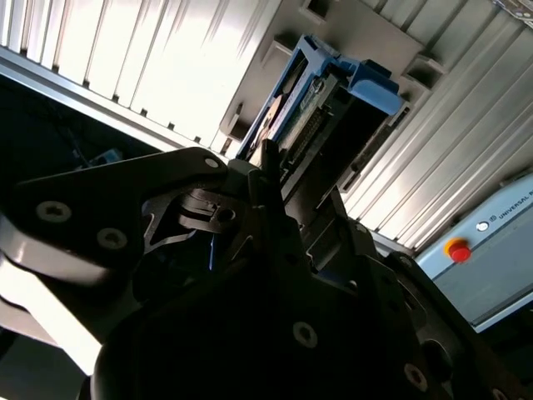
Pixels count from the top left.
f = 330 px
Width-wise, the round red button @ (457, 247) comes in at 1.5 inches.
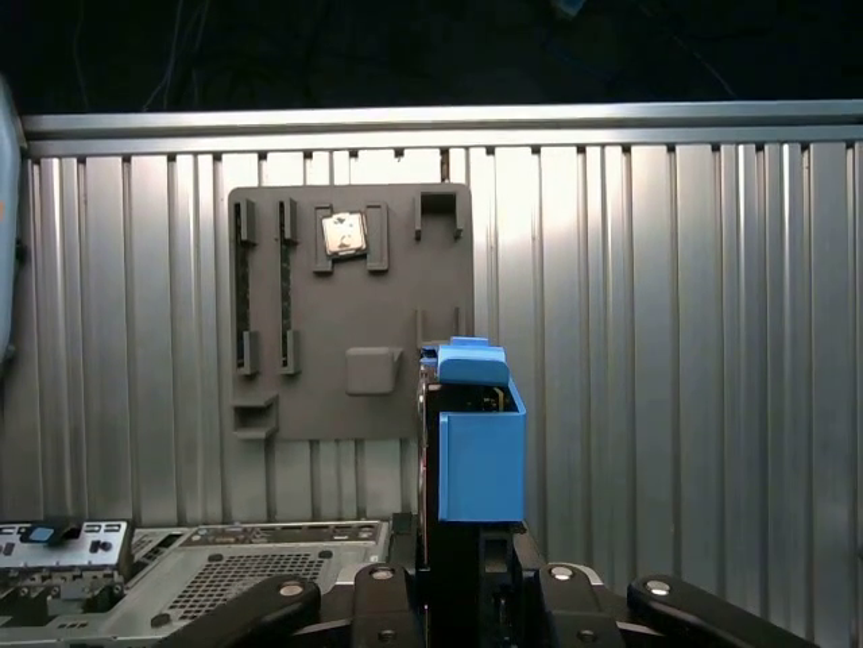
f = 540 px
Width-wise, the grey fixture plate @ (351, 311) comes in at 7.9 inches.
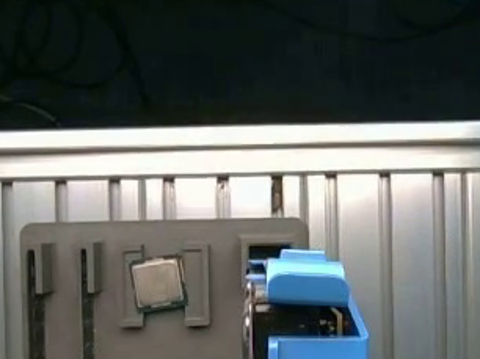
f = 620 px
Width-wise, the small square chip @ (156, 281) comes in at 1.4 inches.
